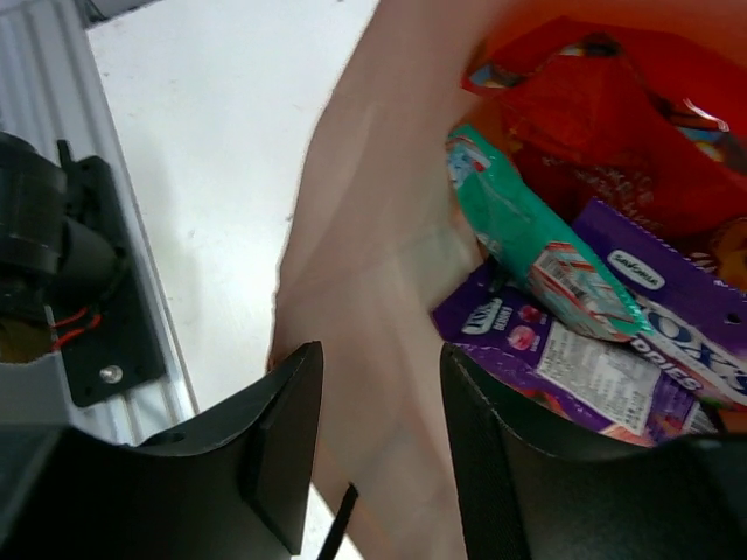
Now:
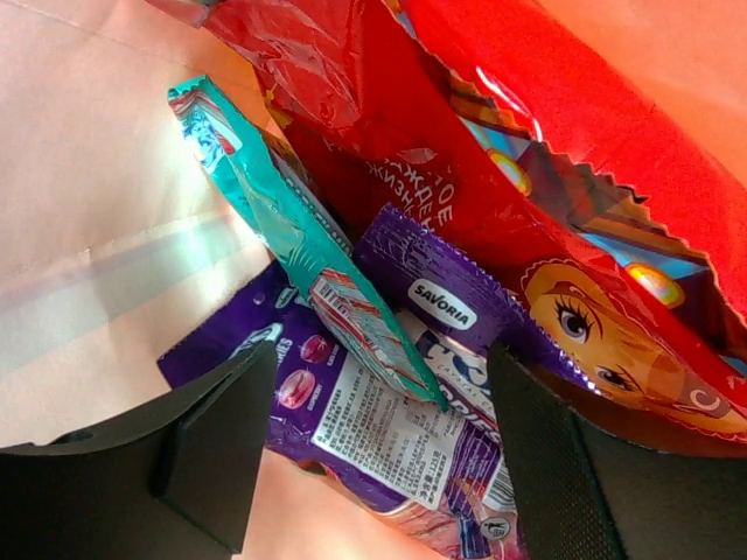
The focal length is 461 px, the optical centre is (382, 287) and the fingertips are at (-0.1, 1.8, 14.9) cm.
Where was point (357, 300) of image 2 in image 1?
[576, 262]
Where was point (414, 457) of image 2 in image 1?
[618, 394]
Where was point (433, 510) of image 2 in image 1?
[638, 435]
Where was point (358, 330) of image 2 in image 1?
[571, 290]
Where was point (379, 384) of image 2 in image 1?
[583, 338]
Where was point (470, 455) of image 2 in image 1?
[668, 399]
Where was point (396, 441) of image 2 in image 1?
[601, 380]
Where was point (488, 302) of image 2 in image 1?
[673, 269]
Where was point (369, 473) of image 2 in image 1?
[582, 400]
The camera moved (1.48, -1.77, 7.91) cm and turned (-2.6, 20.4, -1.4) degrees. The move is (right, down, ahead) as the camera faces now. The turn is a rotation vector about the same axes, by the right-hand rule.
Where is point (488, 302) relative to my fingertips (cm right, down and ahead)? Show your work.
In image 1: (673, 269)
Lens distortion: small
Corrected for the turn = (673, 269) rotated by (2.6, -20.4, 1.4) degrees = (480, 256)
Shift in y = 256 - 302 = -46 px
Pixels from centre = 256 - 287 = -31 px
Depth = (focal length · move down - pixels from centre · move ahead) / shift = (461 · (-1.77) - (-31) · 7.91) / (-46) = (-815.97 - (-245.21)) / (-46) = -570.76 / (-46) = 12.4 cm
Right of the camera = (x - centre x) · depth / focal length = (488 - 382) · 12.4 / 461 = 2.9 cm
Down from the camera = (y - centre y) · depth / focal length = (302 - 287) · 12.4 / 461 = 0.4 cm
From the fingertips = (right, down, depth) - fingertips = (2.9, 0.4, 12.4) - (-0.1, 1.8, 14.9) = (3.0, -1.4, -2.5) cm
Would the fingertips close on that exact spot? no
